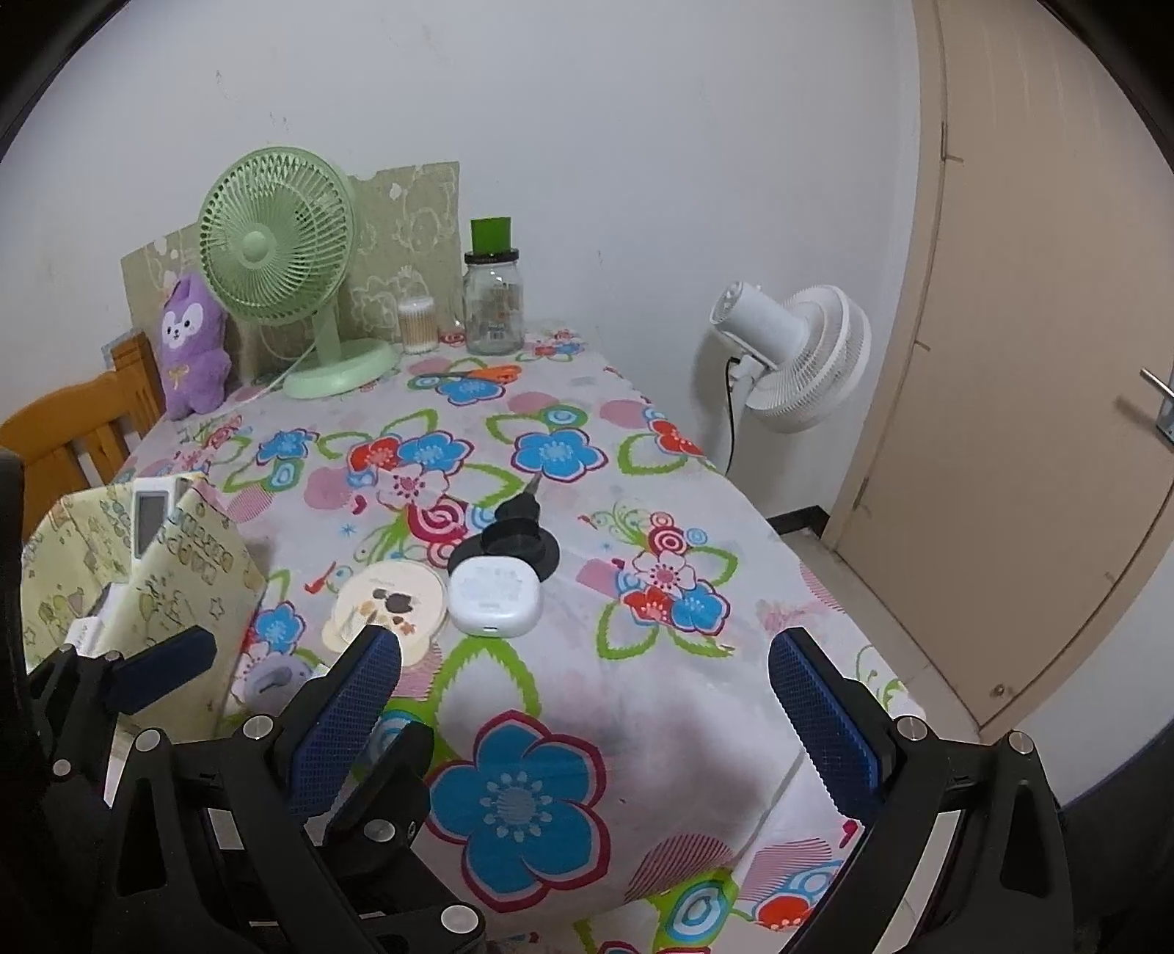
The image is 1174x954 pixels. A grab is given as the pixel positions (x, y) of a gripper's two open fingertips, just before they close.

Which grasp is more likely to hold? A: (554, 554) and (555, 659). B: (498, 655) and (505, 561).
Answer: B

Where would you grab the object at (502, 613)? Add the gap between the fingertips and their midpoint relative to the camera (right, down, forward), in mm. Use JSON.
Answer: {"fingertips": [[421, 605], [574, 601]], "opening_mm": 88, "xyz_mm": [-49, 58, 248]}

